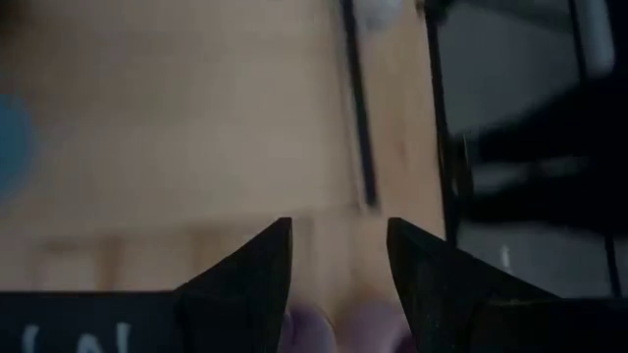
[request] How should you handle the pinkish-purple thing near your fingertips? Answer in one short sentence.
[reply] Close your fingers on it slowly and gently, since it's too blurry to tell how fragile it is.
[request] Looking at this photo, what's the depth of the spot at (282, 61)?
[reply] 25.2 centimeters
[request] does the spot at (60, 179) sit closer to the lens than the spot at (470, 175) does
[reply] yep
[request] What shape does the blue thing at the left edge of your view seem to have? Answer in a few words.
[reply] Rounded, like a disc
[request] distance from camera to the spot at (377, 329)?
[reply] 31.5 centimeters
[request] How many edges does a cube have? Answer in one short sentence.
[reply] A cube has twelve edges.
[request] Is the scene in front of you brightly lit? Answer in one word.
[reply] No
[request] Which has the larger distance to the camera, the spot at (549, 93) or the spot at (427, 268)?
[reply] the spot at (549, 93)
